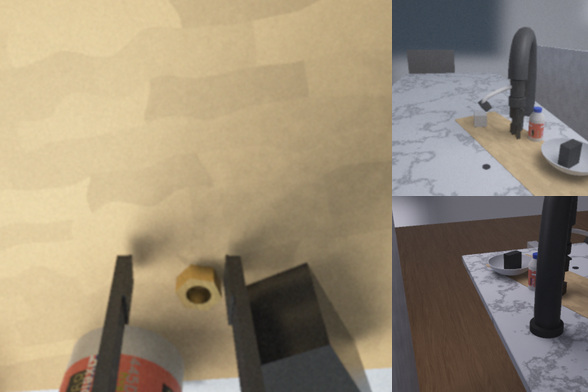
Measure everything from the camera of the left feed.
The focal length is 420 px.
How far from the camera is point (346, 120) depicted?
13.4 cm

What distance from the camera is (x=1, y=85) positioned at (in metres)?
0.13

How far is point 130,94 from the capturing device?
131mm

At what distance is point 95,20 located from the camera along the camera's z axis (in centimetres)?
12.0

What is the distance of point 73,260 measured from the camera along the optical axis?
170mm

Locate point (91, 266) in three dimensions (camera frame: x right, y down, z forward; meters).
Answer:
(-0.043, 0.029, 0.171)

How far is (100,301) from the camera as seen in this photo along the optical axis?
182 millimetres

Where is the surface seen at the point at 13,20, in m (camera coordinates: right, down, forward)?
(-0.053, -0.051, 0.120)

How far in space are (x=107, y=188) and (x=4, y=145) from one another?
0.125ft

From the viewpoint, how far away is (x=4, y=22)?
121 millimetres

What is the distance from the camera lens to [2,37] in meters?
0.12

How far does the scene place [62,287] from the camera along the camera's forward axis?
7.01 inches

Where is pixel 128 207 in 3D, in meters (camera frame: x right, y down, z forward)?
(-0.025, 0.004, 0.155)

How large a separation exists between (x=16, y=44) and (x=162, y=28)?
44 mm

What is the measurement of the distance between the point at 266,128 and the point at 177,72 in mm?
34
